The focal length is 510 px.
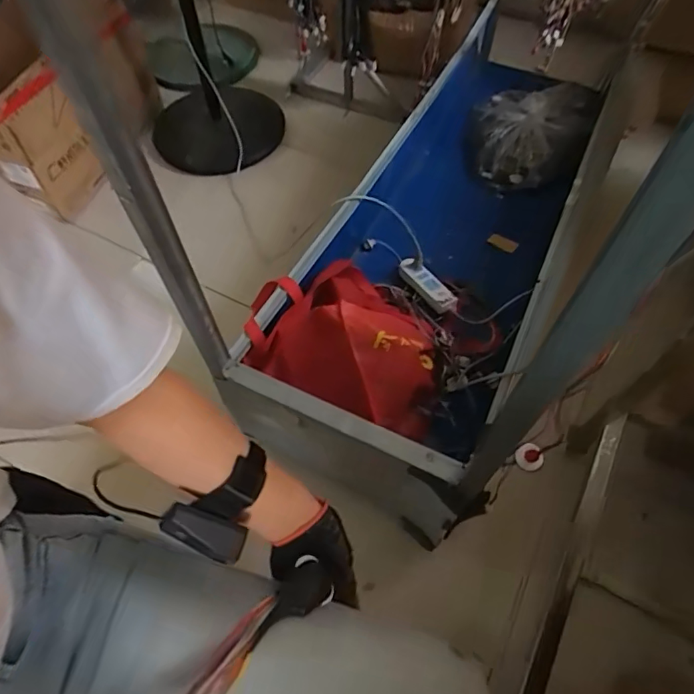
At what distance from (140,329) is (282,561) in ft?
0.939

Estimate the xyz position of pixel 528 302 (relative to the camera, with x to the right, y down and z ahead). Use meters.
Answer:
(0.373, -0.091, 1.046)

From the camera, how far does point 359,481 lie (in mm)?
919

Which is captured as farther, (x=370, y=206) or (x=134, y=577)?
(x=370, y=206)

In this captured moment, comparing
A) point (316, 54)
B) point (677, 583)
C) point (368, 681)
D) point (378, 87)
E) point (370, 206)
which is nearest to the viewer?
point (368, 681)

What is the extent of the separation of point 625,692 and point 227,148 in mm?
1699

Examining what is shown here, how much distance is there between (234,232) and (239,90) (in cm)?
63.6

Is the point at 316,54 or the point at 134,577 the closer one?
the point at 134,577

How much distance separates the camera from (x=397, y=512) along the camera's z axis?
0.948 metres

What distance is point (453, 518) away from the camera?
76.1 cm

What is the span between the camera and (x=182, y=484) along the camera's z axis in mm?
430

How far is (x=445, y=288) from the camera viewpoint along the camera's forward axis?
3.876 ft

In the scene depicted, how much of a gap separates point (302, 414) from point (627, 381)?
547 millimetres

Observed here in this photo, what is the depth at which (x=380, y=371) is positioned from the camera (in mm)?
961

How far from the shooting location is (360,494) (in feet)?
3.212

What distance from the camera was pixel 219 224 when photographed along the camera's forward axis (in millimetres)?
1511

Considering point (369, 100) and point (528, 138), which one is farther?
point (369, 100)

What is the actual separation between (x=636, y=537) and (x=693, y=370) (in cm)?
42.4

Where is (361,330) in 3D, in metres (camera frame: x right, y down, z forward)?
(0.027, -0.032, 0.960)

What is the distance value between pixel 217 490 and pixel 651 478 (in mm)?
984

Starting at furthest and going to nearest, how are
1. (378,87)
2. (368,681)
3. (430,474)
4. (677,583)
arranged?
(378,87)
(677,583)
(430,474)
(368,681)

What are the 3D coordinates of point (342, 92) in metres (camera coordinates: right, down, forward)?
(-0.015, -0.903, 1.800)

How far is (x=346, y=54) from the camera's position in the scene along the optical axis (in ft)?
5.437
